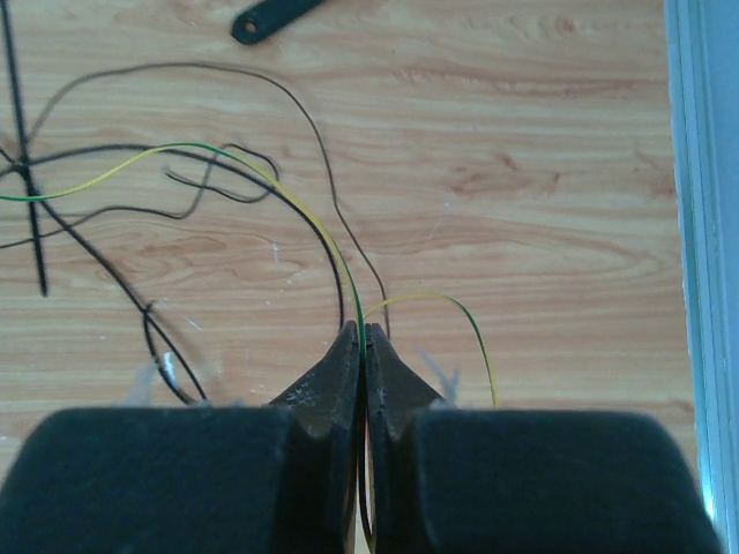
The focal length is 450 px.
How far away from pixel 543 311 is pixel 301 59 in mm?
251

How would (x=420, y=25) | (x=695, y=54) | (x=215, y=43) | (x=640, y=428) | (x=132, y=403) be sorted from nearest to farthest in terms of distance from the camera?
(x=640, y=428)
(x=132, y=403)
(x=215, y=43)
(x=420, y=25)
(x=695, y=54)

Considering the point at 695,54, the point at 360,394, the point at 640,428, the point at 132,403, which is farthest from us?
the point at 695,54

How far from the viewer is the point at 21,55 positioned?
0.963 feet

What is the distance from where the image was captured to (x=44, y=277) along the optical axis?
0.284 meters

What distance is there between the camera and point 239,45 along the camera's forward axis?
1.026 ft

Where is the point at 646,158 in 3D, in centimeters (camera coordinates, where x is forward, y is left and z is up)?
(34.7, -21.8, 9.0)

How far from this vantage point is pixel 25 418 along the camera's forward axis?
276 millimetres

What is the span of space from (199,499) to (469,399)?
304 millimetres

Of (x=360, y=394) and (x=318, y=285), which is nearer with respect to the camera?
(x=360, y=394)

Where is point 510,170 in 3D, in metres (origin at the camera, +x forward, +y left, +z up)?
(0.331, -0.107, 0.077)

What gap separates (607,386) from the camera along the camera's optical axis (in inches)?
12.89

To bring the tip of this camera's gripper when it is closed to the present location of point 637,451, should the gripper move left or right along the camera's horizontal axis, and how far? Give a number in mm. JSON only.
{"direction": "right", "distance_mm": 26}

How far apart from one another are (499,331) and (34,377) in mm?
307

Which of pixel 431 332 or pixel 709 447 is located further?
pixel 709 447

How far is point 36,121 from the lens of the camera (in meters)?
0.291

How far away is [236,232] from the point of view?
302 mm

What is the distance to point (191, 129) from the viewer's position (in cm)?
30.4

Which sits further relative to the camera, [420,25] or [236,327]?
[420,25]

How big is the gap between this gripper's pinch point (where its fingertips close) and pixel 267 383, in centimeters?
16.7

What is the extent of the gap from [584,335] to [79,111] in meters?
0.385

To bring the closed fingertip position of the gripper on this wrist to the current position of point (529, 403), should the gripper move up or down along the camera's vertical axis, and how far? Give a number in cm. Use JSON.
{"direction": "down", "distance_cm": 7.2}

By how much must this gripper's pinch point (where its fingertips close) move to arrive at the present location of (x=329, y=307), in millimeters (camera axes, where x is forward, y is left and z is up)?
(157, 18, -3)

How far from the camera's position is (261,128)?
310mm

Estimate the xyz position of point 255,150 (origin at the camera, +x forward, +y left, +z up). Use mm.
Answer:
(308, 76, 85)

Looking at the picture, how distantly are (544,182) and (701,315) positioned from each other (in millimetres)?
162

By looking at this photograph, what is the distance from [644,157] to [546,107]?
88 millimetres
